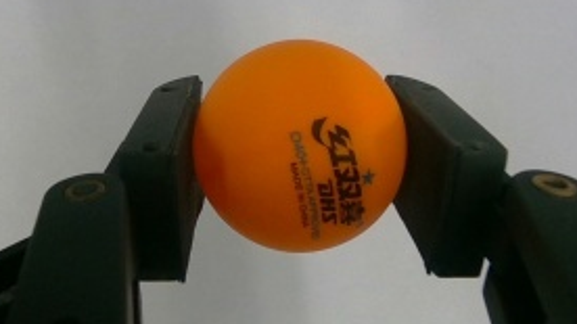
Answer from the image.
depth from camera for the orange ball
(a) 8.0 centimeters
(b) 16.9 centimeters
a
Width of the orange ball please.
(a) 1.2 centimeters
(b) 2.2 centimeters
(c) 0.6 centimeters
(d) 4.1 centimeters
d
